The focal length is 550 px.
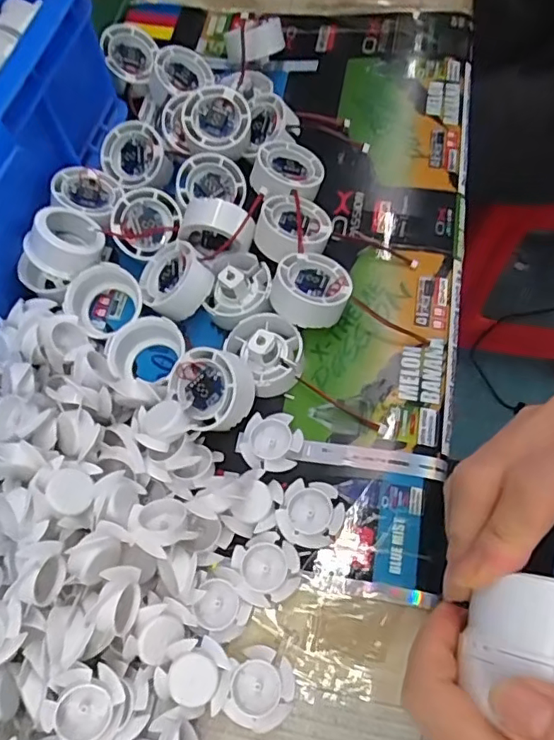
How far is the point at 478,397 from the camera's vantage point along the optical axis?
3.702 feet

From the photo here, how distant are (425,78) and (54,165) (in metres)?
0.330

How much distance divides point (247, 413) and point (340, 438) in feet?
0.210

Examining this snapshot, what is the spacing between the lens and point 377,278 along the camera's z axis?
0.413 meters

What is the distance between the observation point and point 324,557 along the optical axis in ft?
1.081

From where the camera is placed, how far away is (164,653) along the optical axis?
303mm

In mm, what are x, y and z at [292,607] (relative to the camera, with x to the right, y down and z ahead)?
(9, 141, 322)

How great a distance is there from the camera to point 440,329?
1.284 ft

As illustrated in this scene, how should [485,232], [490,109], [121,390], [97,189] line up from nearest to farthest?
[121,390]
[97,189]
[490,109]
[485,232]

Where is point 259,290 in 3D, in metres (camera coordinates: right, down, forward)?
(-0.013, -0.058, 0.408)

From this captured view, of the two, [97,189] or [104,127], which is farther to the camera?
[104,127]

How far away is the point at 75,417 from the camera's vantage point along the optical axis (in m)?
0.330

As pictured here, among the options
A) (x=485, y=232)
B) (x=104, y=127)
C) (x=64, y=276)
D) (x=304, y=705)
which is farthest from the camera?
(x=485, y=232)

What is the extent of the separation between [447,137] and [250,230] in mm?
194

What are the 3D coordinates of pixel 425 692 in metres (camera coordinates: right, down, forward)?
(0.048, 0.104, 0.174)

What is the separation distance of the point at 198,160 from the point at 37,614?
33.6cm

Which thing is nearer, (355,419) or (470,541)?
(470,541)

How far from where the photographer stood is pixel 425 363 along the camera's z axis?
1.248ft

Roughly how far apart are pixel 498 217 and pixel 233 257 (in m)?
0.507

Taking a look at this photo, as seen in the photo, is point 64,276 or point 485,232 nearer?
point 64,276

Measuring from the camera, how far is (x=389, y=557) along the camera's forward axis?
327 millimetres

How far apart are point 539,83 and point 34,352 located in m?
0.665

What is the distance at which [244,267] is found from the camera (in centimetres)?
41.4
